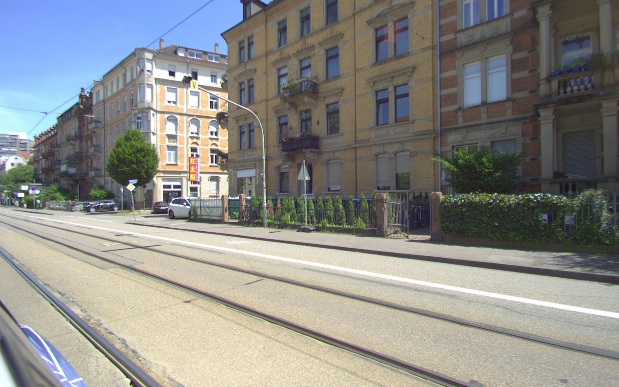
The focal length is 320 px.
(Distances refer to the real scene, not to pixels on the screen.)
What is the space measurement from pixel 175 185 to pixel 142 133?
7483 millimetres

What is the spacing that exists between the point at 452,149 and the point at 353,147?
19.0 ft

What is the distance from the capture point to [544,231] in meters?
8.57

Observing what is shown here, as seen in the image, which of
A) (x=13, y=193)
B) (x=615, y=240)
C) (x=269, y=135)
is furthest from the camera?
(x=13, y=193)

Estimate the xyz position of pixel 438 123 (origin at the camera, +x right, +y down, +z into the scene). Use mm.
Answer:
(6752, -3386, 16276)

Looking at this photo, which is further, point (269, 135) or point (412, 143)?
point (269, 135)

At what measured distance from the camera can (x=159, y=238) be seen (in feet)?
48.3

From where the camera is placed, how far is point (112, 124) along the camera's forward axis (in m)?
48.4

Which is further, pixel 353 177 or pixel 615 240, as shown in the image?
pixel 353 177

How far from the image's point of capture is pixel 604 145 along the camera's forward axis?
39.7ft

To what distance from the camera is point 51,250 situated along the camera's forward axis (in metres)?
10.7

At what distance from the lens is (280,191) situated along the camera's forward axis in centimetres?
2447

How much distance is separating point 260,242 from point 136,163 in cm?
2793

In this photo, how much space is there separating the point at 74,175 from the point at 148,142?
99.1 ft

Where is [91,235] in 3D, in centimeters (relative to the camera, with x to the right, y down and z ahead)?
(-1052, 209, 1588)

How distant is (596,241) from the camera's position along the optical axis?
790 cm

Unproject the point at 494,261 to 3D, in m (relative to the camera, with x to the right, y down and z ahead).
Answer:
(4.64, 1.63, 7.86)

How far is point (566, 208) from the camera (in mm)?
8262

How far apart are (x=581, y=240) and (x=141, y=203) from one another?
4379 cm

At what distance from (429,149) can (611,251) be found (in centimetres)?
951

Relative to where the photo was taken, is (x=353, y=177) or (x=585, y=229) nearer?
(x=585, y=229)

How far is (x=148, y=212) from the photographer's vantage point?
137ft

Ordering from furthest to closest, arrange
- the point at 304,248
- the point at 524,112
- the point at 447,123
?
the point at 447,123 > the point at 524,112 > the point at 304,248
